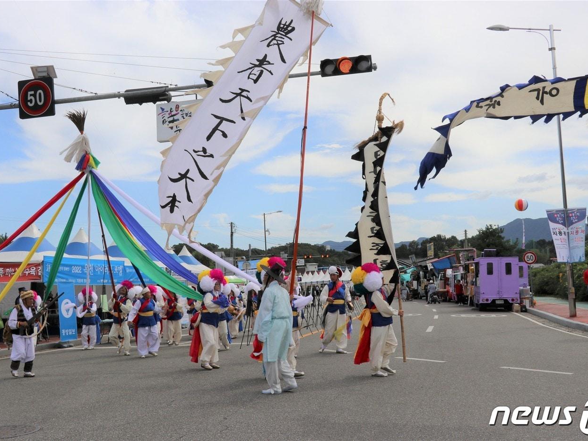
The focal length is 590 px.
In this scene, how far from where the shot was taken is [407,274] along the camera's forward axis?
5889 cm

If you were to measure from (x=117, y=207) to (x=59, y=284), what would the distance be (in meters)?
5.39

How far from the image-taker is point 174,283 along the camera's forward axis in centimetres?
1356

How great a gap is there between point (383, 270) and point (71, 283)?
1214cm

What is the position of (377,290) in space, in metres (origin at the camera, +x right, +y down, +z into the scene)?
(1.38, 1.15, 9.74)

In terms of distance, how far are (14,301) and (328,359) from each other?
43.0ft

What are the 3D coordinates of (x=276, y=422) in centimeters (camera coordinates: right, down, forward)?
(-19, 220, 649)

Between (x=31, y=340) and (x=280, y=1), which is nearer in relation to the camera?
(x=280, y=1)

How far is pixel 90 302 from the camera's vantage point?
55.9 ft

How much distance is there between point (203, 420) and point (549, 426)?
367cm

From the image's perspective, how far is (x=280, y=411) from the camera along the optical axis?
706cm

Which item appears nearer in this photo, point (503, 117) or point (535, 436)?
point (535, 436)

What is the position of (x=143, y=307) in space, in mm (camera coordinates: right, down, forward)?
(-3572, 2064, 14124)

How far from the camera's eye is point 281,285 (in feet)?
28.9

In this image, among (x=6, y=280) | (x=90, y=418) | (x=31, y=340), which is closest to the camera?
(x=90, y=418)

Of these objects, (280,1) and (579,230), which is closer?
(280,1)

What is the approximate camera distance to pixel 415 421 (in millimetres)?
6257

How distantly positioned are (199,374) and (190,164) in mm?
3855

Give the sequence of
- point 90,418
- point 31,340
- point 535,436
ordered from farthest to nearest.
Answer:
point 31,340
point 90,418
point 535,436

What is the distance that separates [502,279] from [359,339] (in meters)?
18.5

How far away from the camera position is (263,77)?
28.7 ft

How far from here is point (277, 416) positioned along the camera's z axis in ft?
22.3

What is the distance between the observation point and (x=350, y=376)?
9481 millimetres
